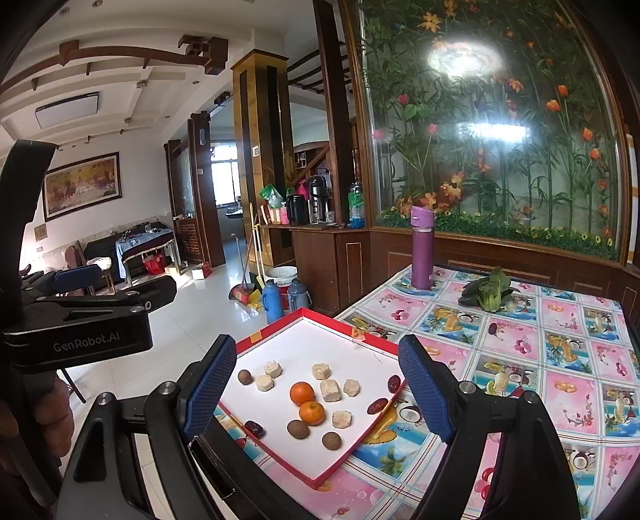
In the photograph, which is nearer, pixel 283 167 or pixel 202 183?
pixel 283 167

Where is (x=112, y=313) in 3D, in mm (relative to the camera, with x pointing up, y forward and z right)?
(-20, 83, -94)

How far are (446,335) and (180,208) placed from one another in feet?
16.224

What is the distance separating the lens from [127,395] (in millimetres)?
1113

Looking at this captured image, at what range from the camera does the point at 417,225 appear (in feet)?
1.950

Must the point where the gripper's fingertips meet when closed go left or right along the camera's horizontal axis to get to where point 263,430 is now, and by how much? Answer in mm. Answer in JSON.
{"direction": "left", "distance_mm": 70}

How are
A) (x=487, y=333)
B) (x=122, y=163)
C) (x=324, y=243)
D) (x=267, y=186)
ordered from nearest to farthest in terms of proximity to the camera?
(x=487, y=333), (x=324, y=243), (x=267, y=186), (x=122, y=163)

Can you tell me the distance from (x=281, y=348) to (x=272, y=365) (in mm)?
68

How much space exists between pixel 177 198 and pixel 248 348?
4825 mm

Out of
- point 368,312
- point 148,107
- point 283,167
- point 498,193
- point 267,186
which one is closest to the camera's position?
point 368,312

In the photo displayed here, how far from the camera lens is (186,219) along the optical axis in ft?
12.497

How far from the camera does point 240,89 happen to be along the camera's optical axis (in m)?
1.916

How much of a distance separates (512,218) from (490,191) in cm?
20.7

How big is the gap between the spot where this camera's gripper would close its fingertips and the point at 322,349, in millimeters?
311

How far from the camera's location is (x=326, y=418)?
0.281 metres

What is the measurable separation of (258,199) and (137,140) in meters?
3.823

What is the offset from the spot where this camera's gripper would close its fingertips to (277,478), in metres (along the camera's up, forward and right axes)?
(-0.198, 0.071, -0.046)

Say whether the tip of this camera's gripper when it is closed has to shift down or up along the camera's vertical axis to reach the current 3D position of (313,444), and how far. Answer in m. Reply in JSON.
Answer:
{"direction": "down", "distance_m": 0.174}

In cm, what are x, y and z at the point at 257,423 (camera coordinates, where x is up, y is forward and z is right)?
(-20.2, 27.3, -7.8)

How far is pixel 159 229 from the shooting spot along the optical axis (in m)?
3.345

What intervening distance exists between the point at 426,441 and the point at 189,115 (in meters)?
4.353

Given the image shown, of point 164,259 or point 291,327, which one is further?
point 164,259

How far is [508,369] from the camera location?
0.980 feet

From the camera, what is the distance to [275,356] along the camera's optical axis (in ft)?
1.335

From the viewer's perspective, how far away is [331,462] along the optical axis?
0.717 ft

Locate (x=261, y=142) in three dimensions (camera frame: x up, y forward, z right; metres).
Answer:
(1.157, 1.974, -0.503)

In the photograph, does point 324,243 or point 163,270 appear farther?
point 163,270
